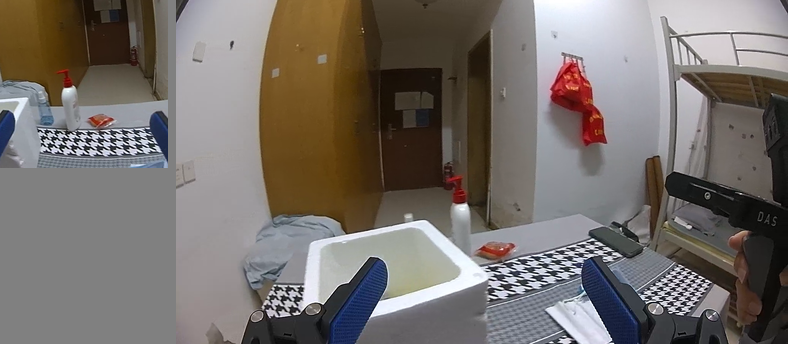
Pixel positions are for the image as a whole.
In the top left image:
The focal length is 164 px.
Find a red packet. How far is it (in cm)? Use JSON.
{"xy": [100, 119], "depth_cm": 50.4}
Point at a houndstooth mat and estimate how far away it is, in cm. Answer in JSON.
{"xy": [95, 141], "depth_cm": 43.8}
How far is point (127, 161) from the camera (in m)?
0.340
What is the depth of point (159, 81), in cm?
194.2
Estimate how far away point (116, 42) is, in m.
3.888
